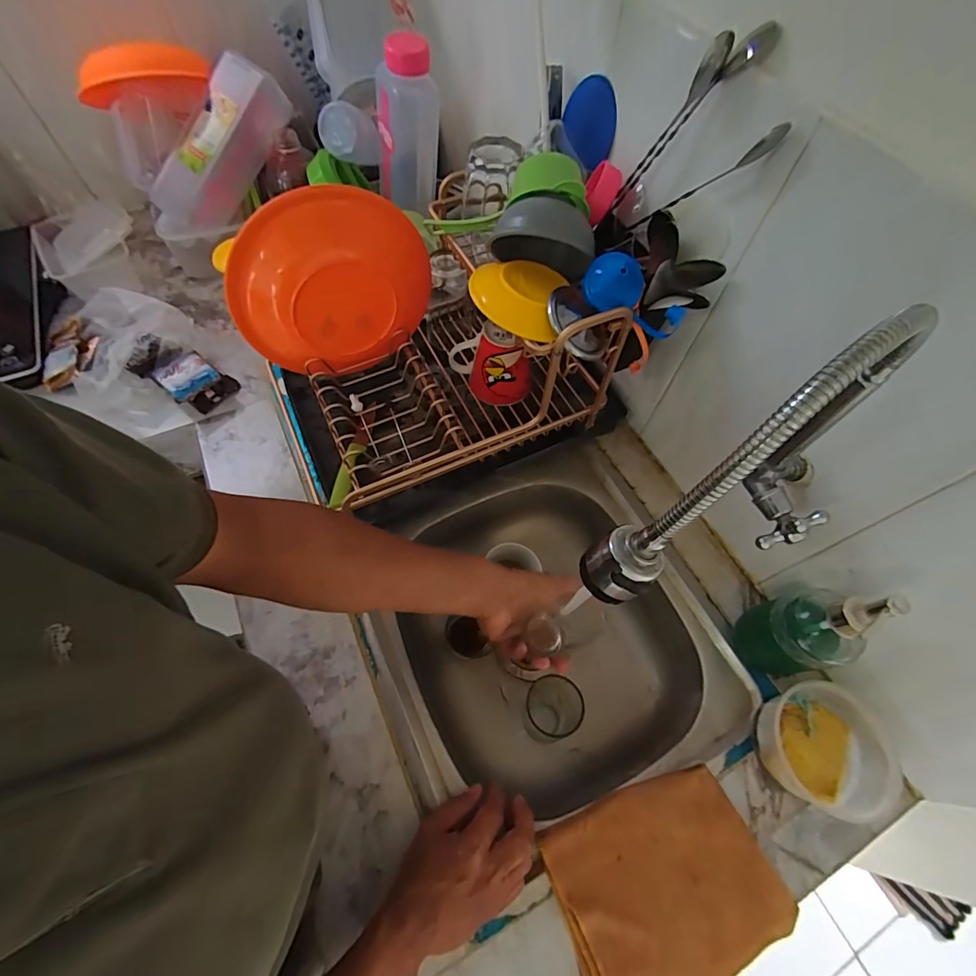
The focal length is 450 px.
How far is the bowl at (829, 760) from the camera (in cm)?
46.0
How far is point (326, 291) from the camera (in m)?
0.49
